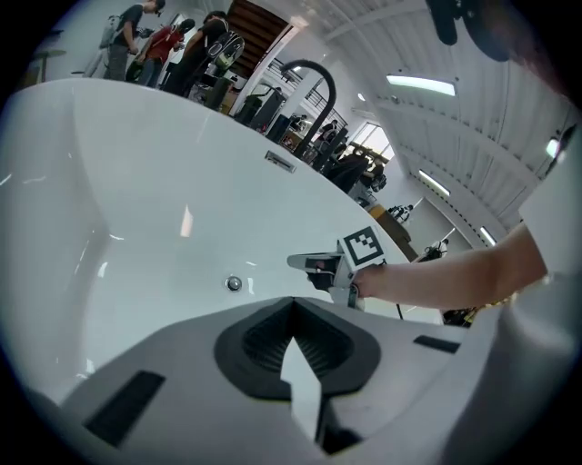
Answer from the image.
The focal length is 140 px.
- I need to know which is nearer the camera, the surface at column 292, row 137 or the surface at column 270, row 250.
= surface at column 270, row 250
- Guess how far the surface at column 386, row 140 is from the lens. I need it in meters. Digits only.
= 4.90
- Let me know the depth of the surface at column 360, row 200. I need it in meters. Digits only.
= 3.14
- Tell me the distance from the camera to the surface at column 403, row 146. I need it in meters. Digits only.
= 2.89
